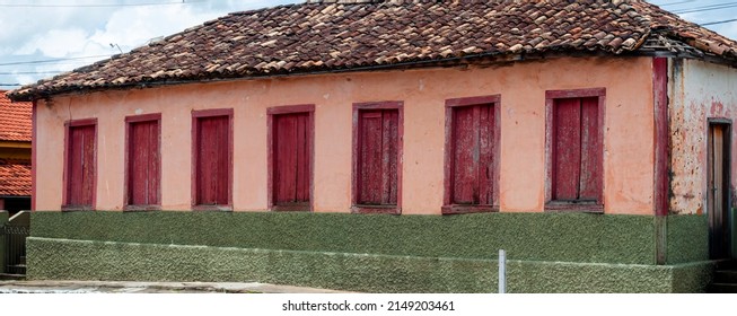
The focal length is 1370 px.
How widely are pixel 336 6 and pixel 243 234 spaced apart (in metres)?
4.44

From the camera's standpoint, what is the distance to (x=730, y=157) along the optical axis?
1773 centimetres

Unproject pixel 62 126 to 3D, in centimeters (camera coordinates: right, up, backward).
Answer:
(-539, 55, -2409)

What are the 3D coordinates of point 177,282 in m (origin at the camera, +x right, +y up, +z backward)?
(-2.95, -1.93, -21.14)

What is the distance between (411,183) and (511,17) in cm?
266

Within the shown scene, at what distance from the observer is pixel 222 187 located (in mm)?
21219

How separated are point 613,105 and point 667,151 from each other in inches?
34.2

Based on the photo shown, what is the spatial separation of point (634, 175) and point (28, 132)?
2002 centimetres

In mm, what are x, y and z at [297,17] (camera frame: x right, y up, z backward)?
(-1184, 2340, -22781)

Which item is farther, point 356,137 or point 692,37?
point 356,137

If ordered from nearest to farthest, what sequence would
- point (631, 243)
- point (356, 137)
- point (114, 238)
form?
1. point (631, 243)
2. point (356, 137)
3. point (114, 238)

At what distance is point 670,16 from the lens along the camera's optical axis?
18672 millimetres

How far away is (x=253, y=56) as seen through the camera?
20625 mm

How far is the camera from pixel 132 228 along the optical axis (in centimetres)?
2253

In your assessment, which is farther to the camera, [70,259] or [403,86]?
[70,259]

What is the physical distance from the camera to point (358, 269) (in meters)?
18.9

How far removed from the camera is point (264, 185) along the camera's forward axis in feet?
67.0

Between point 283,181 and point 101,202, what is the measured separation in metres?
4.47

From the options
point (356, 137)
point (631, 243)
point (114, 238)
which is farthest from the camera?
point (114, 238)

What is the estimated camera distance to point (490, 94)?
1759 cm

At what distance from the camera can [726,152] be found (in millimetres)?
17750

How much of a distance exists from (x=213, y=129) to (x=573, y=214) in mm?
6822

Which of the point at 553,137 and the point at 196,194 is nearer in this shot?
the point at 553,137
